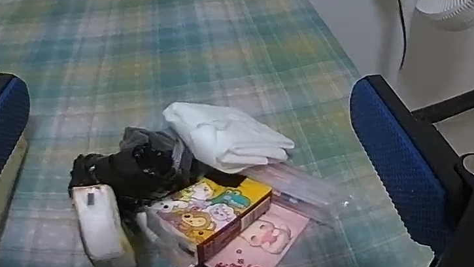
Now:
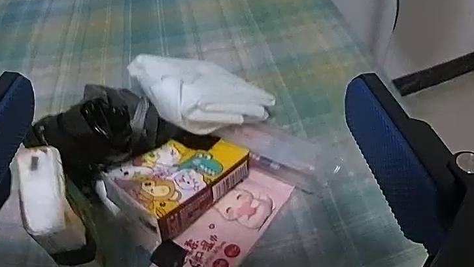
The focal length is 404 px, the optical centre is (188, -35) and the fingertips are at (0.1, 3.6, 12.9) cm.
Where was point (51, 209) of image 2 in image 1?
[109, 238]
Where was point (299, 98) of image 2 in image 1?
[315, 143]
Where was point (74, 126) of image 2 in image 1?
[125, 167]
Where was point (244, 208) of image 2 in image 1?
[266, 236]
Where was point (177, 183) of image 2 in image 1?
[212, 215]
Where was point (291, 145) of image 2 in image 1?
[308, 183]
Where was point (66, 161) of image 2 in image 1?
[118, 197]
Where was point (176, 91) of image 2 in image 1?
[212, 138]
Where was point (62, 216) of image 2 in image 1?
[119, 244]
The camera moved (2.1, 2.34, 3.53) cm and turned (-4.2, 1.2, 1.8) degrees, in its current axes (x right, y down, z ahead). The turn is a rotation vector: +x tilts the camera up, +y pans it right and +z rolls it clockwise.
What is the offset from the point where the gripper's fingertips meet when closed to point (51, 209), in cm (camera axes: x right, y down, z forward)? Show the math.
Match in image 1: (109, 238)
Lens distortion: too large to triangulate
Depth ≈ 15.3 cm
Right of the camera ≈ -6.3 cm
Down from the camera ≈ 11.2 cm
From the fingertips = (right, down, depth) − fingertips = (-6.3, 11.2, 15.3) − (0.1, 3.6, 12.9) = (-6.4, 7.6, 2.4) cm
Between the fingers? no
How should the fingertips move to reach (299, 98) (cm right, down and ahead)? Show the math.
Match in image 1: (315, 143)
Lens distortion: too large to triangulate
Depth ≈ 29.2 cm
Right of the camera ≈ 8.5 cm
Down from the camera ≈ 10.3 cm
From the fingertips = (right, down, depth) − fingertips = (8.5, 10.3, 29.2) − (0.1, 3.6, 12.9) = (8.4, 6.7, 16.3) cm
Between the fingers? no
